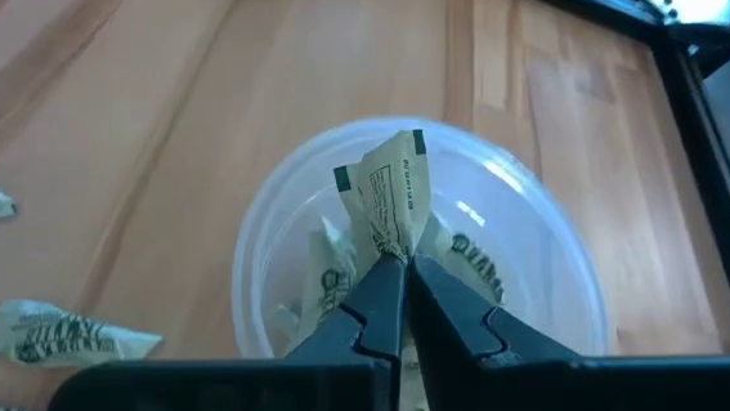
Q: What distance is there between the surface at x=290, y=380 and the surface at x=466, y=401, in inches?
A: 1.5 inches
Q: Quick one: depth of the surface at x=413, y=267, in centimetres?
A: 9.7 centimetres
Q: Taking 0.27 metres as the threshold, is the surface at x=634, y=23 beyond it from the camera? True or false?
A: true
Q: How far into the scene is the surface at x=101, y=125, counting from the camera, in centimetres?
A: 19.7 centimetres
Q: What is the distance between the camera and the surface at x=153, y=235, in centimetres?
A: 18.0 centimetres
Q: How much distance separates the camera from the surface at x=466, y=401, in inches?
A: 2.5 inches
